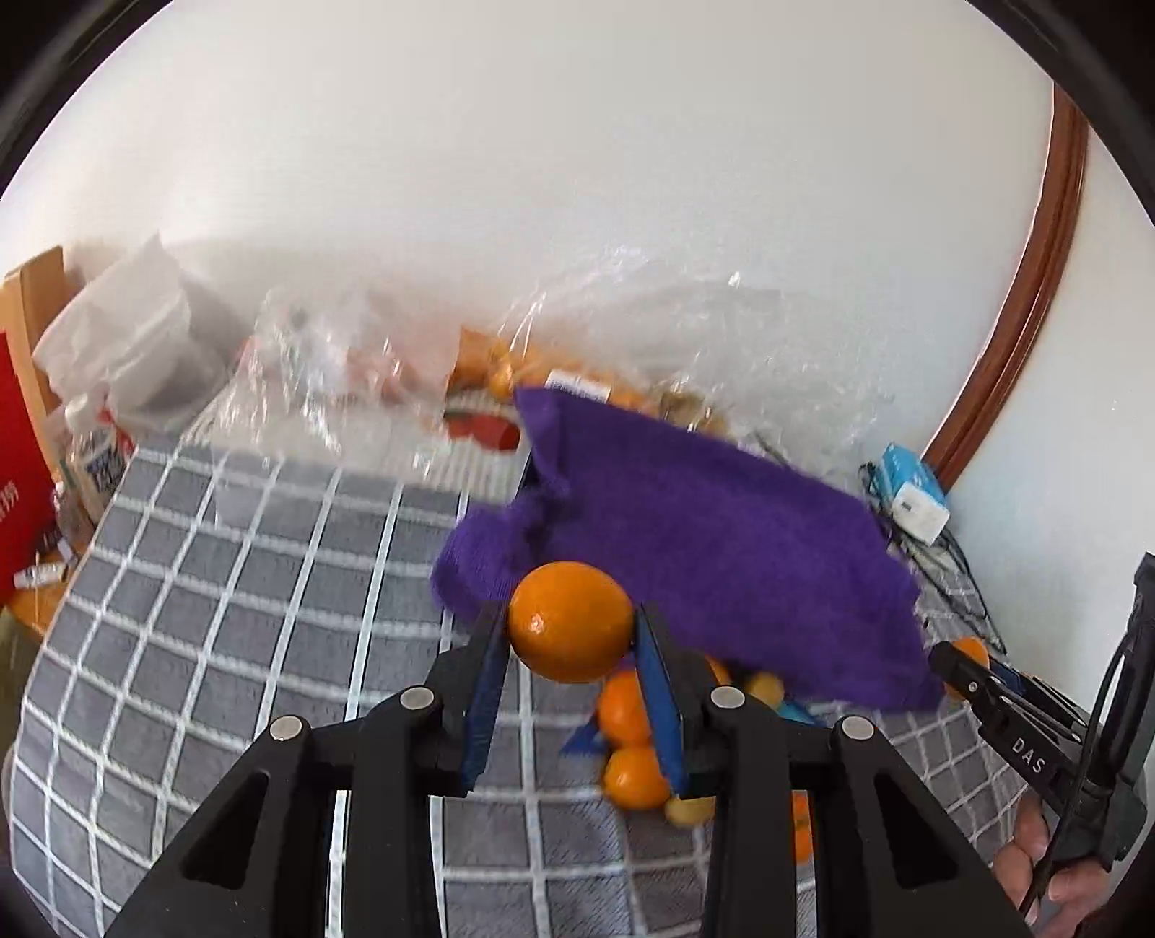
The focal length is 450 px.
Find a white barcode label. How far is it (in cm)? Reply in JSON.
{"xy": [571, 382], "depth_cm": 38.1}
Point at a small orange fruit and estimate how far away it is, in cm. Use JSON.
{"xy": [623, 721], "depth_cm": 18.5}
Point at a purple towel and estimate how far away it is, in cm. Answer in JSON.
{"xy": [767, 568], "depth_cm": 31.7}
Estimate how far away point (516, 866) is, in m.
0.137
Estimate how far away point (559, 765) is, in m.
0.179
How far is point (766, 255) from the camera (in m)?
0.398
